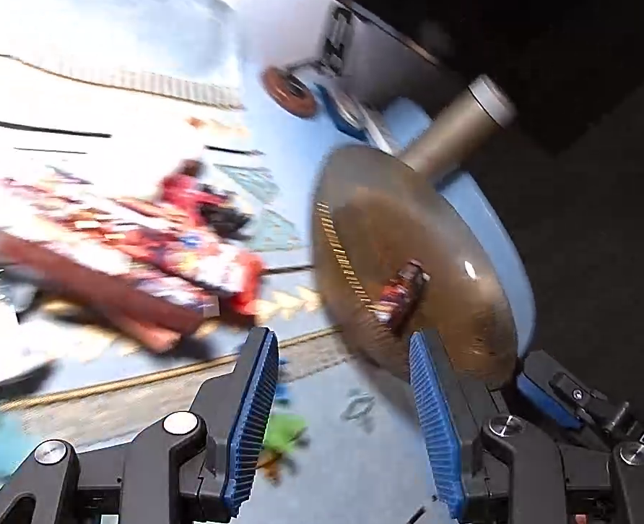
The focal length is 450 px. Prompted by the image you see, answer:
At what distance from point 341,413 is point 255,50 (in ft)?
1.453

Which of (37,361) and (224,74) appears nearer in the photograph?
(37,361)

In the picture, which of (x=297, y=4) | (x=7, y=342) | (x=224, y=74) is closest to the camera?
(x=7, y=342)

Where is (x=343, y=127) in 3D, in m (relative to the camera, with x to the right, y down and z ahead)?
(0.029, -0.188, 0.605)

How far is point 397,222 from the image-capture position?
0.511 m

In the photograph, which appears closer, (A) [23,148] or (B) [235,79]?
(A) [23,148]

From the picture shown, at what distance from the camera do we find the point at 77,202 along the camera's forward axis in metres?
0.222

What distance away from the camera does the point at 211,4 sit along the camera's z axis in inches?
15.43

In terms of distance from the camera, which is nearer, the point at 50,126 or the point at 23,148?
the point at 23,148

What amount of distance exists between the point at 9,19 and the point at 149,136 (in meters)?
0.168

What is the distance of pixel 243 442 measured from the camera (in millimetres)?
81

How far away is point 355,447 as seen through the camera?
1.014ft

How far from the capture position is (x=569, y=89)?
2.428ft

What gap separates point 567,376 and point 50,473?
25.3cm

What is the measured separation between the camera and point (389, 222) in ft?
1.667

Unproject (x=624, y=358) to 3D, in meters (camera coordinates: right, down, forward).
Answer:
(1.333, 0.460, 1.616)

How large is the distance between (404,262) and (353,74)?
1.063 feet

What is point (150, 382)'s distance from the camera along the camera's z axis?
0.237 metres

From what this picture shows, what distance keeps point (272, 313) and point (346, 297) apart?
0.197 feet

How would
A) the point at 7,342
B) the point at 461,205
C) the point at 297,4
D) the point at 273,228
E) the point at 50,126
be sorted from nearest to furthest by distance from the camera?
the point at 7,342
the point at 50,126
the point at 273,228
the point at 297,4
the point at 461,205

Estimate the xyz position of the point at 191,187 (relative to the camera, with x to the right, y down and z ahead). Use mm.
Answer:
(-97, -54, 317)

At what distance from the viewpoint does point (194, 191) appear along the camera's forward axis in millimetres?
315

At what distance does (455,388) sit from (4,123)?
0.315 metres
